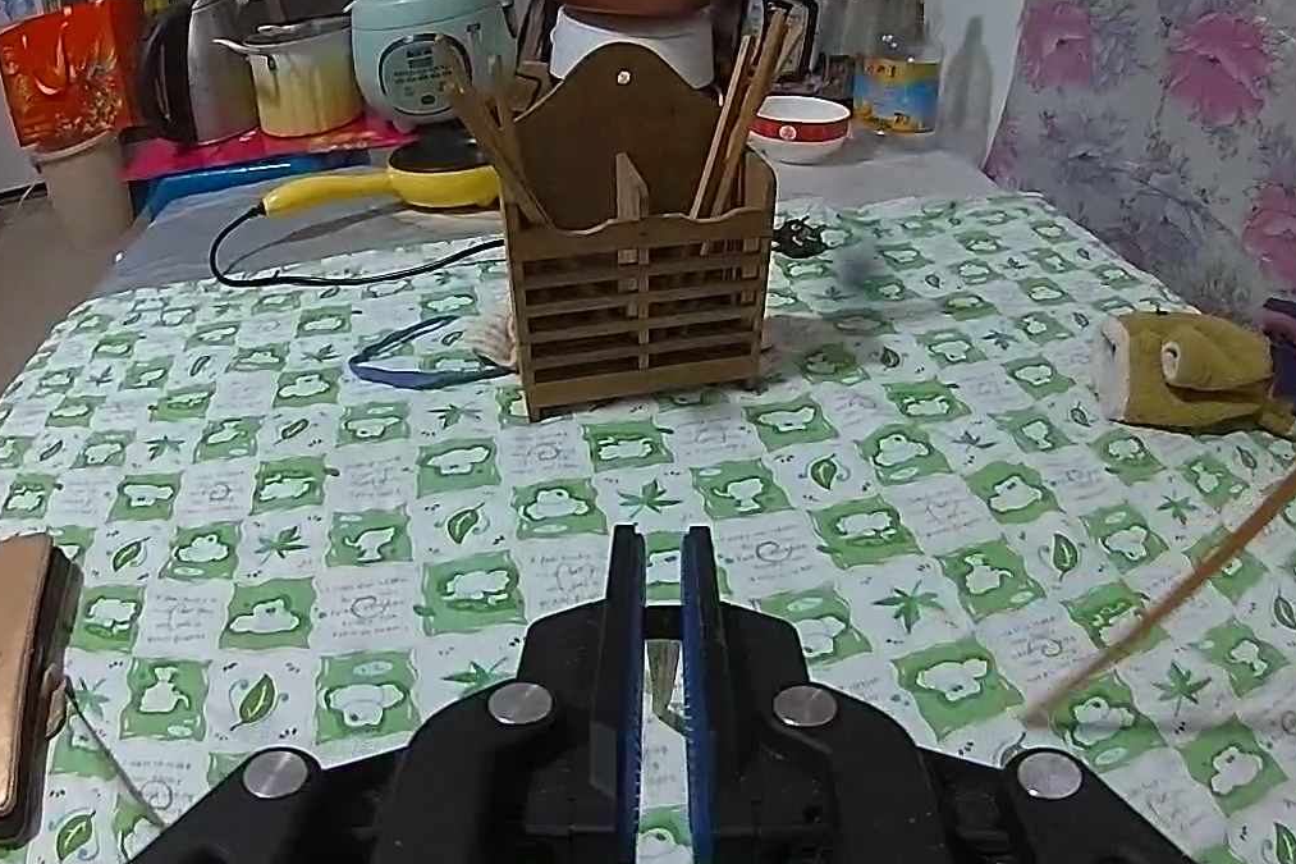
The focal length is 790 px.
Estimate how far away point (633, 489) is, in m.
0.393
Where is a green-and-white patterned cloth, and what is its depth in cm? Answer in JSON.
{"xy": [307, 553], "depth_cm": 33.9}
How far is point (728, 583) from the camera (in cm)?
33.9
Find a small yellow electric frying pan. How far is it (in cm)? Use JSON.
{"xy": [442, 172], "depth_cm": 72.0}
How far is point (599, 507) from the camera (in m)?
0.380
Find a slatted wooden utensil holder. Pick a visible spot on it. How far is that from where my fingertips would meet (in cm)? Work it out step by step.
Where the fingertips would meet: at (661, 558), depth ~ 13.1 cm
Slatted wooden utensil holder: at (627, 298), depth ~ 42.0 cm
Ahead = object depth - fingertip depth = 42.0 - 13.1 = 28.9 cm
Right of the fingertips ~ -1.9 cm
Down from the fingertips ~ -6.4 cm
Straight-line distance = sqrt(ahead**2 + right**2 + down**2) = sqrt(28.9**2 + (-1.9)**2 + (-6.4)**2) = 29.7 cm
